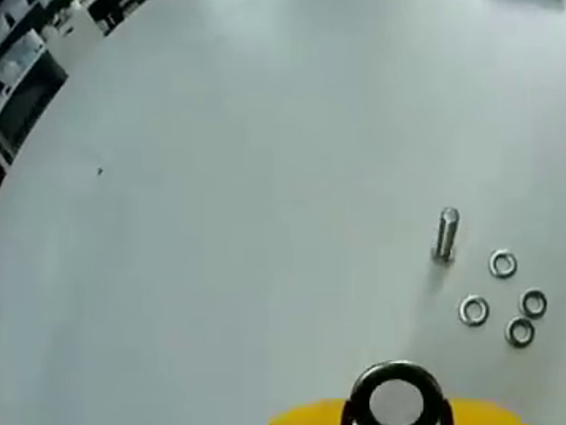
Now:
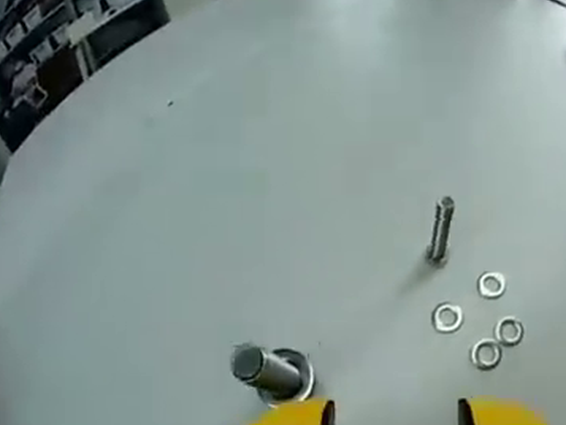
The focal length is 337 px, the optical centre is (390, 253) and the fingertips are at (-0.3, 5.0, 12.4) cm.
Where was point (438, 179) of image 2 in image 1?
[412, 168]
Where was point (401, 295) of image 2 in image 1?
[424, 301]
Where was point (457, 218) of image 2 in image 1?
[461, 223]
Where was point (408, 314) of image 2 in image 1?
[436, 317]
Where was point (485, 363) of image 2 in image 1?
[521, 341]
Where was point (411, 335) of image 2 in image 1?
[446, 335]
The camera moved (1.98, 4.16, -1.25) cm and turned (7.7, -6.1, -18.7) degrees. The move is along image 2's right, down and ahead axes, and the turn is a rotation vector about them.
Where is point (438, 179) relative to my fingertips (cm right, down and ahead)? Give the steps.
Same point in image 1: (412, 168)
Lens distortion: small
Without the rotation = (412, 168) rotated by (-7.7, 6.1, 18.7) degrees = (466, 230)
Shift in y = 230 - 179 = 51 px
Pixels from centre = 230 - 253 = -23 px
Depth = (focal length * move down - pixels from centre * move ahead) / shift = (337 * 4.16 - (-23) * (-1.25)) / 51 = (1401.92 - 28.75) / 51 = 1373.17 / 51 = 26.9 cm
Right of the camera = (x - centre x) * depth / focal length = (438 - 390) * 26.9 / 337 = 3.8 cm
Down from the camera = (y - centre y) * depth / focal length = (179 - 253) * 26.9 / 337 = -5.9 cm
From the fingertips = (right, down, depth) - fingertips = (3.8, -5.9, 26.9) - (-0.3, 5.0, 12.4) = (4.1, -10.9, 14.5) cm
Would the fingertips close on that exact spot? no
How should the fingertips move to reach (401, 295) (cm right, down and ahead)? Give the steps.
Same point in image 1: (424, 301)
Lens distortion: small
Without the rotation = (424, 301) rotated by (-7.7, 6.1, 18.7) degrees = (436, 364)
Shift in y = 364 - 295 = 69 px
Pixels from centre = 364 - 253 = 111 px
Depth = (focal length * move down - pixels from centre * move ahead) / shift = (337 * 4.16 - 111 * (-1.25)) / 69 = (1401.92 - (-138.75)) / 69 = 1540.67 / 69 = 22.3 cm
Right of the camera = (x - centre x) * depth / focal length = (401 - 390) * 22.3 / 337 = 0.7 cm
Down from the camera = (y - centre y) * depth / focal length = (295 - 253) * 22.3 / 337 = 2.8 cm
From the fingertips = (right, down, depth) - fingertips = (0.7, 2.8, 22.3) - (-0.3, 5.0, 12.4) = (1.0, -2.2, 9.9) cm
Would the fingertips close on that exact spot? no
